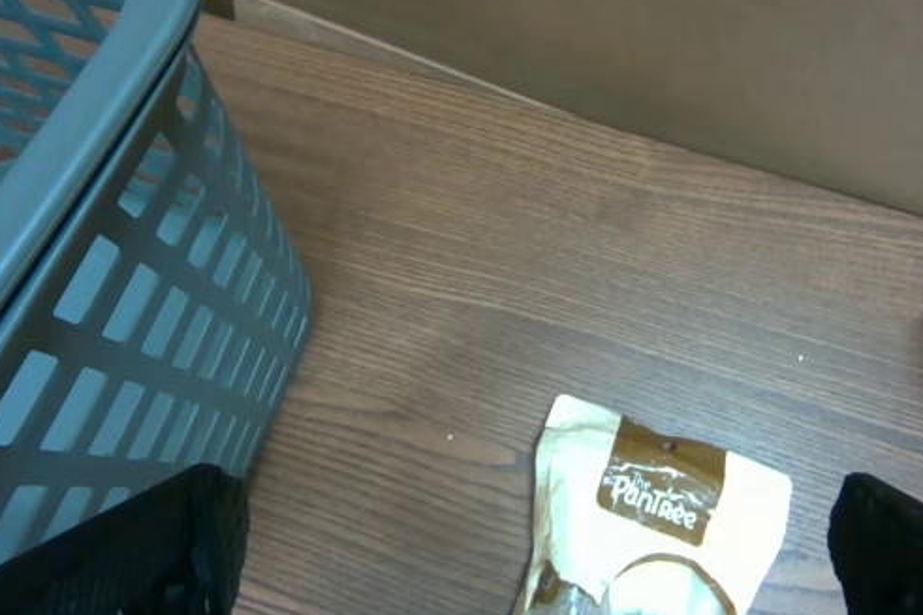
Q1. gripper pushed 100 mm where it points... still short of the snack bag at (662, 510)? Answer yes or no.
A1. Yes

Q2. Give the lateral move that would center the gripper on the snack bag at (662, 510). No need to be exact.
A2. 8 cm to the right

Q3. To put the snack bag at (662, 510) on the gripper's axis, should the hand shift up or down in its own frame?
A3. Down

